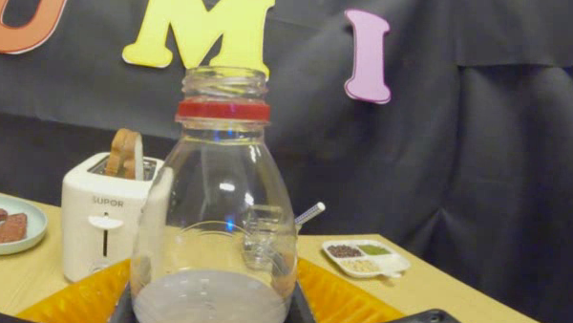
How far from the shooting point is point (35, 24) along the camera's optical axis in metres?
0.477

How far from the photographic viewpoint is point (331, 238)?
0.705 m

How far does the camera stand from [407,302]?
17.38 inches

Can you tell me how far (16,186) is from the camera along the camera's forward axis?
0.509m

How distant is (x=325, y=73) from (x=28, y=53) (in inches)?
28.52

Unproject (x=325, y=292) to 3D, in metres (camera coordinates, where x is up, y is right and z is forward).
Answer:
(-0.060, 0.018, 0.115)

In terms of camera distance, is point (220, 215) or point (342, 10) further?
point (342, 10)

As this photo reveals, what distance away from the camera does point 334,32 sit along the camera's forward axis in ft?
2.497

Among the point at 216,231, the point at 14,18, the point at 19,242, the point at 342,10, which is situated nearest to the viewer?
the point at 216,231

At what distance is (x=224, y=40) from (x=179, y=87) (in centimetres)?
16.8

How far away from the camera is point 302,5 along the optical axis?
0.725m

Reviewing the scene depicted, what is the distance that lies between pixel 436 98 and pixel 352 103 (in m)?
0.357

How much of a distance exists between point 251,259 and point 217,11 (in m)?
0.713

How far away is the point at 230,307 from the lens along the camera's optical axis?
0.092 meters

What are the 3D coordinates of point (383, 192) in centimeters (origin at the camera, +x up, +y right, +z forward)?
(-10.5, 28.7, 88.3)

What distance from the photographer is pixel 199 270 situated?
0.091 m

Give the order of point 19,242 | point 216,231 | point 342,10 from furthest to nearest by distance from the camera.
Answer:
point 342,10 → point 19,242 → point 216,231

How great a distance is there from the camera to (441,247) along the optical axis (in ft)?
3.136

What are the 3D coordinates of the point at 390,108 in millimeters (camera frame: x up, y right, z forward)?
(165, 304, 856)

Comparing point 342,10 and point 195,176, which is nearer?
point 195,176

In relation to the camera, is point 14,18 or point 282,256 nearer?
point 282,256

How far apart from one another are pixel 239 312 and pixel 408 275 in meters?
0.563

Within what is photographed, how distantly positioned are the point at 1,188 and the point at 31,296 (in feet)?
1.516
